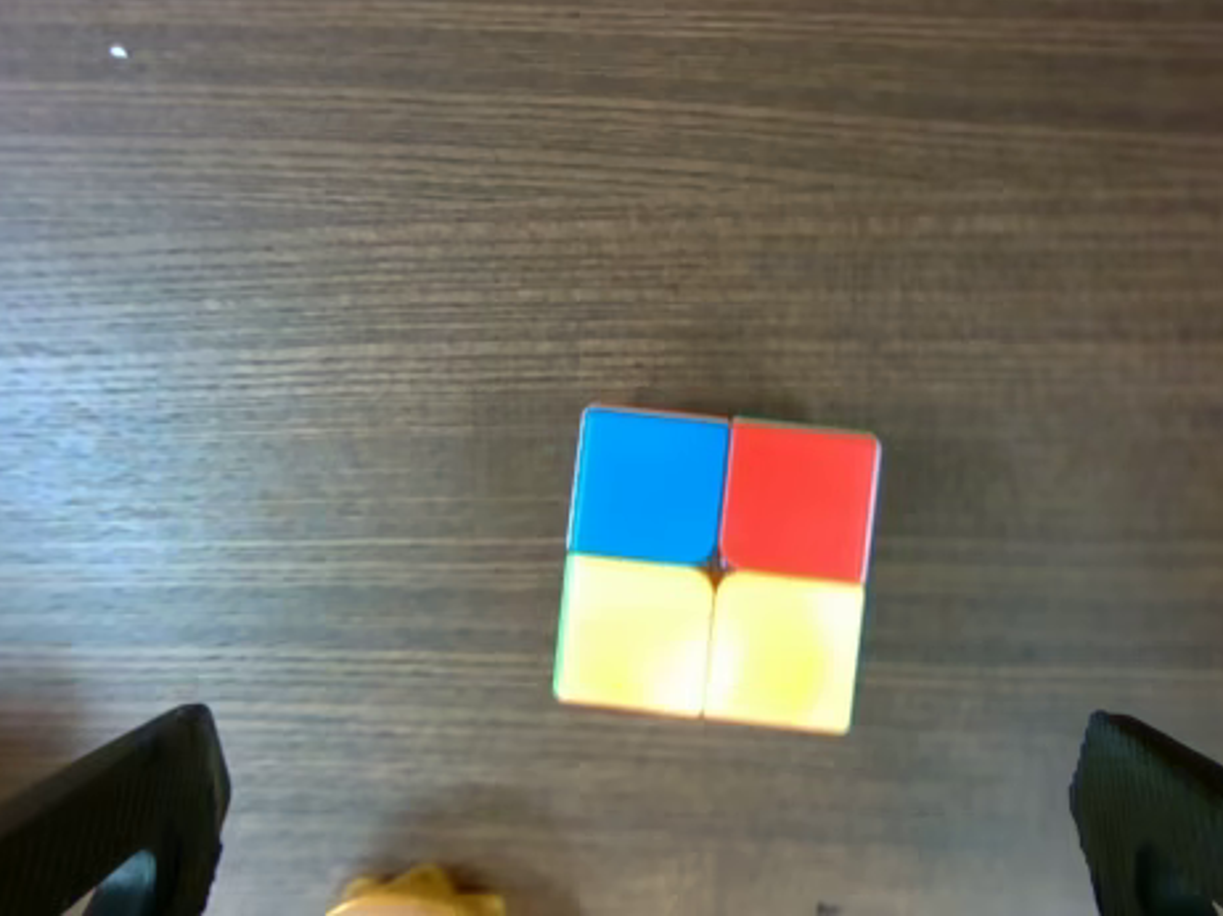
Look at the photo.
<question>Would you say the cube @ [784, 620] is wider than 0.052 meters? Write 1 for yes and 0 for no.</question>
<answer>0</answer>
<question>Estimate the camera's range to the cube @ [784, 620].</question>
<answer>Approximately 5.7 inches</answer>
